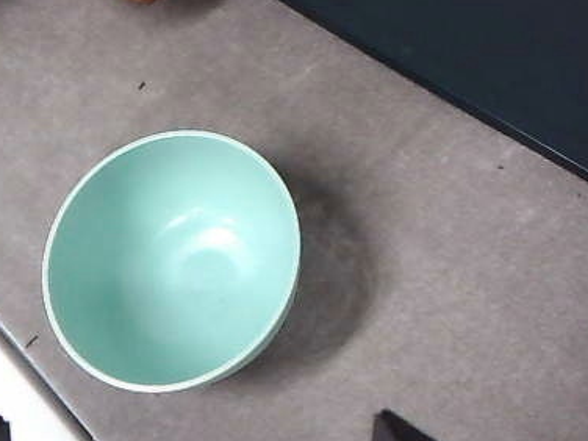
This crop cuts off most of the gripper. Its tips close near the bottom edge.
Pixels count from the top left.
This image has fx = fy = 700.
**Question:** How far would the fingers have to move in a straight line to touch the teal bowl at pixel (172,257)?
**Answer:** 24 cm.

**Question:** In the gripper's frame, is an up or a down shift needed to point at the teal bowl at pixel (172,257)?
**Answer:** Down.

